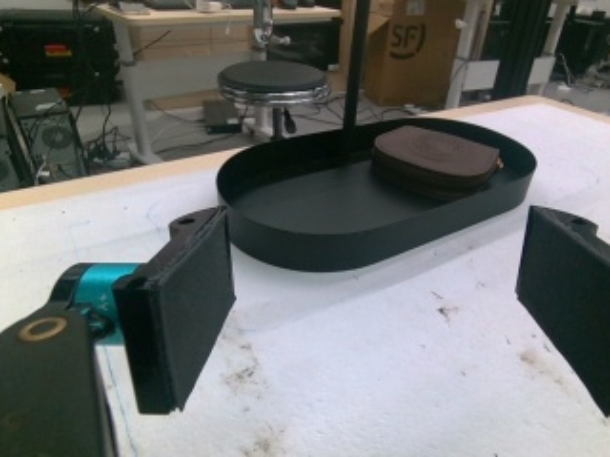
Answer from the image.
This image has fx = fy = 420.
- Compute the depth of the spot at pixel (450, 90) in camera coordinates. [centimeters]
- ~223 cm
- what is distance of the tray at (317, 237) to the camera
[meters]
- ~0.25 m
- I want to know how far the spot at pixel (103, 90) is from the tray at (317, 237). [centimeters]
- ~250 cm
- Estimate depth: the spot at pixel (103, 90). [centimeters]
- ~236 cm
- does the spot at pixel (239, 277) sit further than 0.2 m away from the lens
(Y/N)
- Y
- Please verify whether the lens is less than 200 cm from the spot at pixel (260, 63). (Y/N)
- Y
